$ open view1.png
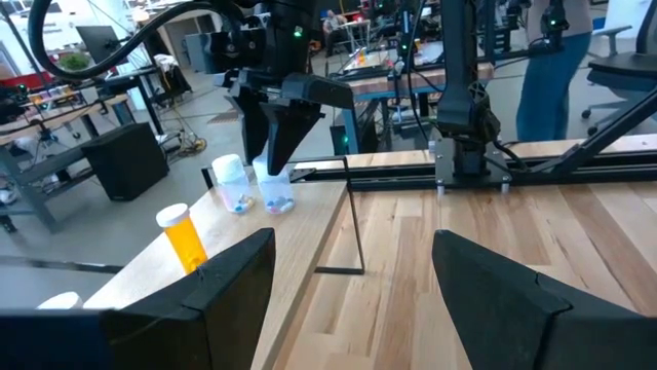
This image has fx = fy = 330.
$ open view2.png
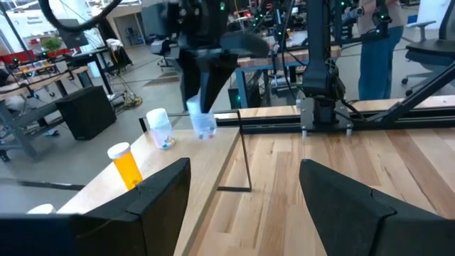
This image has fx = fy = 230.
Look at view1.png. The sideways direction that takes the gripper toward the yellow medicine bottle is left.
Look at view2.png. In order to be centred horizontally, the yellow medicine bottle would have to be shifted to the right.
